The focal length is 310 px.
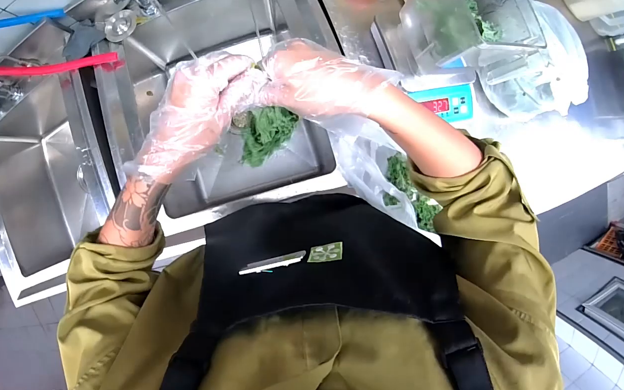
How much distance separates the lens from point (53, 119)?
0.78 metres

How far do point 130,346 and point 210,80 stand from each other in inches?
9.52

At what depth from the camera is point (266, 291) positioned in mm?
268

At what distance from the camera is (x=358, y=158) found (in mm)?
515

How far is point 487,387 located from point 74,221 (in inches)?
45.67

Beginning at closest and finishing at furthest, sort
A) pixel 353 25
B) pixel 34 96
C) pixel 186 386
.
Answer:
pixel 186 386
pixel 353 25
pixel 34 96

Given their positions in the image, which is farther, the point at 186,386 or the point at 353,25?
the point at 353,25

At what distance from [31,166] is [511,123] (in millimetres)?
1369

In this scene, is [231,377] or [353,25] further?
[353,25]

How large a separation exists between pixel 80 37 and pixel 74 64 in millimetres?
66

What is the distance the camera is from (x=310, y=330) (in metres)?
0.21

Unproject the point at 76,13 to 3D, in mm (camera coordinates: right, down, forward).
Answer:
(-464, -415, 427)

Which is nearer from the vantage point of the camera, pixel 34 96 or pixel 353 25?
pixel 353 25

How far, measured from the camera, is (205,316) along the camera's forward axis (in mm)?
245

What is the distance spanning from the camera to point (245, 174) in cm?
83.9

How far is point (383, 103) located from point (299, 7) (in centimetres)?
44.1

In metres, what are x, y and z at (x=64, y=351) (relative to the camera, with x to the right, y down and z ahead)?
(-0.240, 0.153, 0.202)

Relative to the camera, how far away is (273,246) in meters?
0.34

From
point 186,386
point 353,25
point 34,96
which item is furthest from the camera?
point 34,96

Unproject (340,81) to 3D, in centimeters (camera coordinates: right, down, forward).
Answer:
(2.6, -9.4, 24.4)

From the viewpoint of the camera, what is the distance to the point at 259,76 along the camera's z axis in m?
0.27

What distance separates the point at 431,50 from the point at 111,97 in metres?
0.60

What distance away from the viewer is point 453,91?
529 mm
